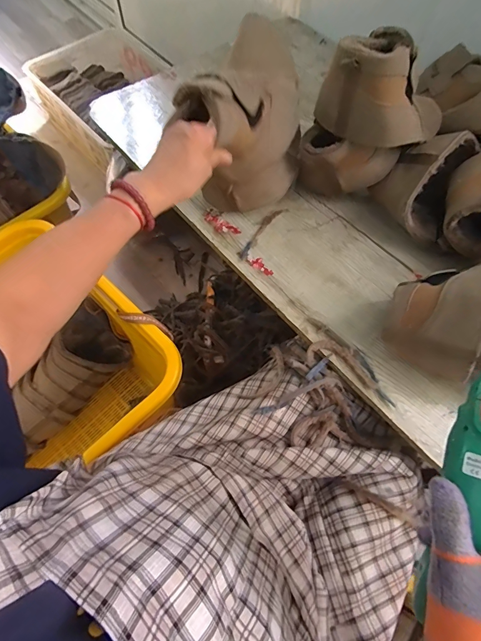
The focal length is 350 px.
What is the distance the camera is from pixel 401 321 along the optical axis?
0.454 meters

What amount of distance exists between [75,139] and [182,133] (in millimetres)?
1342

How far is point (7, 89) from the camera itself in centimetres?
71.1

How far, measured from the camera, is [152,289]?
114.9 centimetres

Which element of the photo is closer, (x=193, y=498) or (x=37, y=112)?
(x=193, y=498)

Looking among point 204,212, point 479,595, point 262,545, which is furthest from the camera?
point 204,212

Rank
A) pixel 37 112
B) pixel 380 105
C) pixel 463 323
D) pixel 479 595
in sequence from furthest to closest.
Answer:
1. pixel 37 112
2. pixel 380 105
3. pixel 463 323
4. pixel 479 595

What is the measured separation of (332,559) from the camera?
1.396ft

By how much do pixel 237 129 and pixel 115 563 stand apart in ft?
1.393

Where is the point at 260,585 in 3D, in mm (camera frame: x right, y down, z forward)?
(16, 215, 285)

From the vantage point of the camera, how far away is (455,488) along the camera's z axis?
246mm

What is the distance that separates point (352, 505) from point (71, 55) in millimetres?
1888

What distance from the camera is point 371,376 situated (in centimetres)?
49.3

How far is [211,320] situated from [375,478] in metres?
0.551

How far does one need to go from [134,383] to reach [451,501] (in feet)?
2.864

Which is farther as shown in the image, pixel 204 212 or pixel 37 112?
pixel 37 112

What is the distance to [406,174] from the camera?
0.548m

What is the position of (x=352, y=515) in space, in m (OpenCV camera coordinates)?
(0.143, 0.249, 0.448)

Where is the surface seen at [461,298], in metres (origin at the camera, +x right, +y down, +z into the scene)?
(0.258, -0.025, 0.411)

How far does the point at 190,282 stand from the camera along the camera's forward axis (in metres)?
1.157

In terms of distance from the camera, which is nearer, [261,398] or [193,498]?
[193,498]

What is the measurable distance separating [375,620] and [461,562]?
237mm

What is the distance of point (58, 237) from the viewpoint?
0.339 metres
